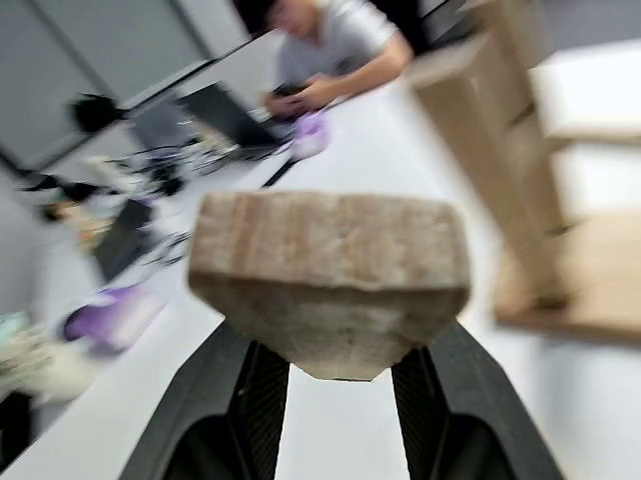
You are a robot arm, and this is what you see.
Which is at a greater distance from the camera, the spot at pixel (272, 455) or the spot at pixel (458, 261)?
The spot at pixel (272, 455).
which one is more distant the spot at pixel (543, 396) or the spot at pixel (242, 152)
The spot at pixel (242, 152).
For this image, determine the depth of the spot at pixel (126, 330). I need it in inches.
Roughly 18.2 in.
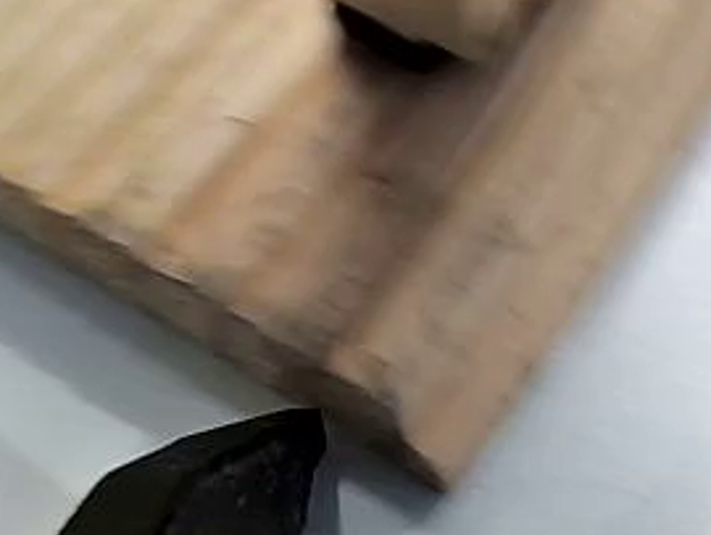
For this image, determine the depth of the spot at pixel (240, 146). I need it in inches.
Roughly 3.9 in.
